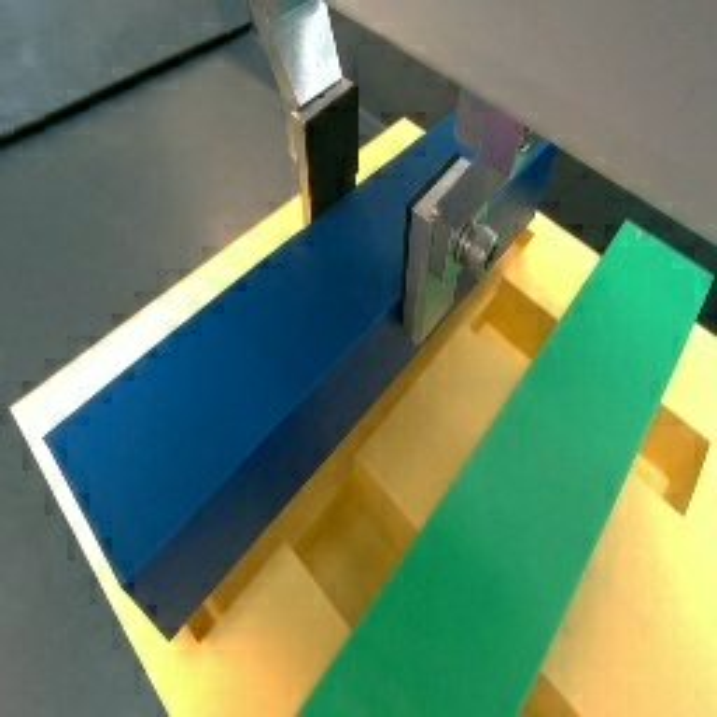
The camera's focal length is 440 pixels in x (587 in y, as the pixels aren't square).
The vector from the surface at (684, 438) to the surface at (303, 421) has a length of 16.0 centimetres.
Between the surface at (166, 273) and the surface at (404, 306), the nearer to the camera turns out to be the surface at (404, 306).
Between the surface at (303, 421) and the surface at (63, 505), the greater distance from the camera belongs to the surface at (63, 505).
